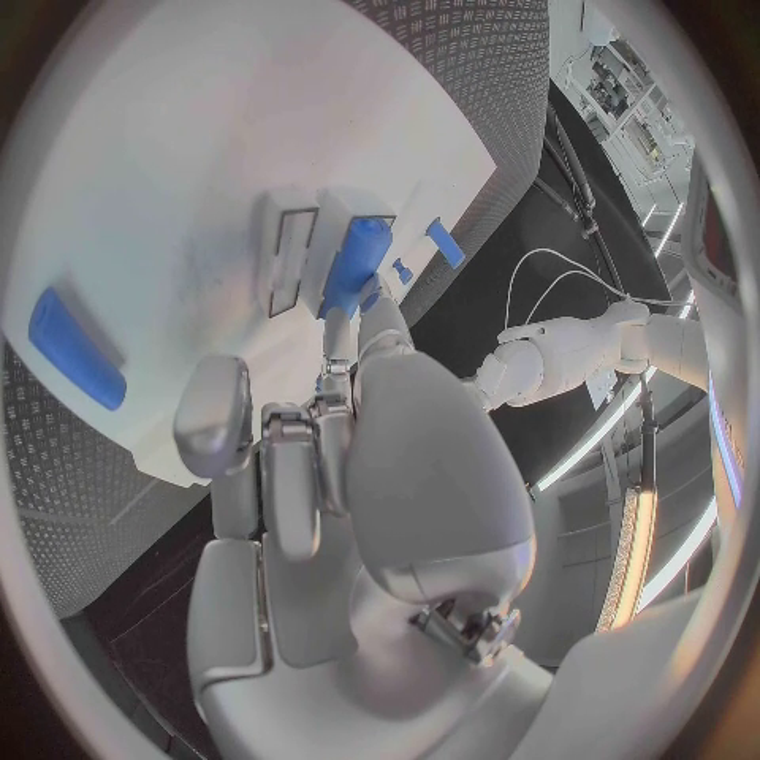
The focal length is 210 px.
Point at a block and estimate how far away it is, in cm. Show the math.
Position in the image: (353, 265)
Edges: (334, 258), (373, 276)
Span in the image = sqrt((373 - 334)^2 + (276 - 258)^2) = 43 px
Actual span: about 2.3 cm
Distance = focal length * actual span / span in the image = 210 * 2.3 / 43 = 11.2 cm
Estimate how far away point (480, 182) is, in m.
0.197
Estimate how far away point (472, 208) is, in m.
0.252
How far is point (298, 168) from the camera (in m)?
0.067
